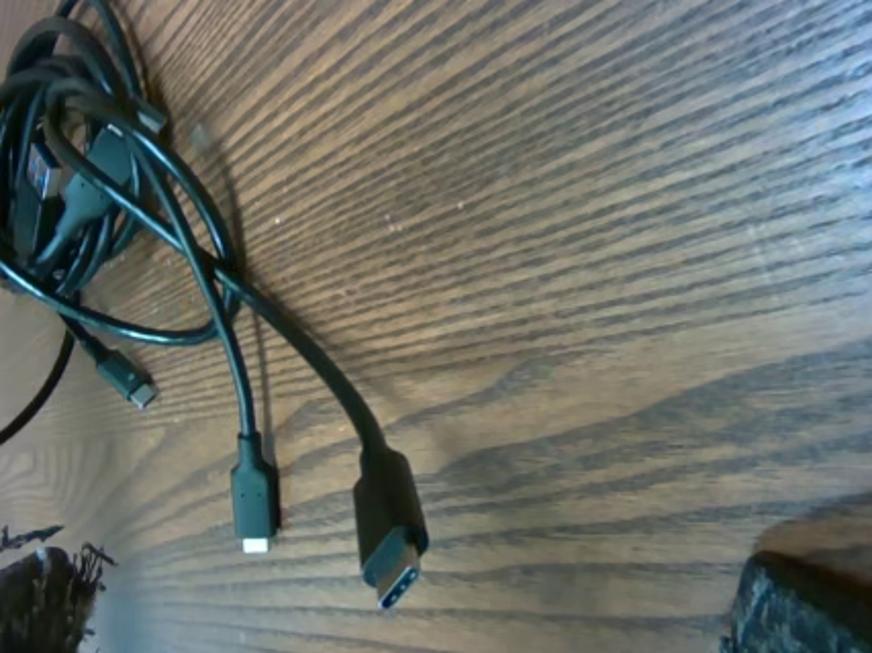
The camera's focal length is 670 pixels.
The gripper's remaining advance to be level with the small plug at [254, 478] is 8.8 cm.
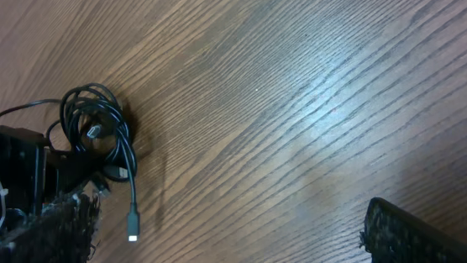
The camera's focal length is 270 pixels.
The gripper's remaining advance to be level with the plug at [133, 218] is 14.7 cm.
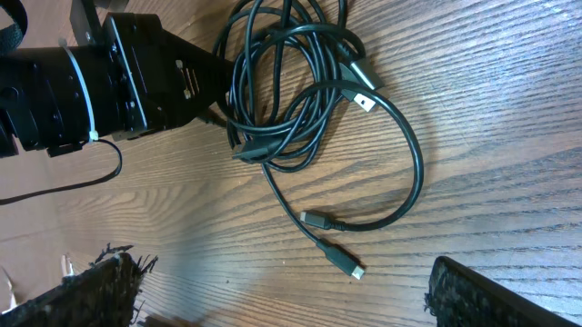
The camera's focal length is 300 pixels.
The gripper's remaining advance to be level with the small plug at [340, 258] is 9.9 cm.
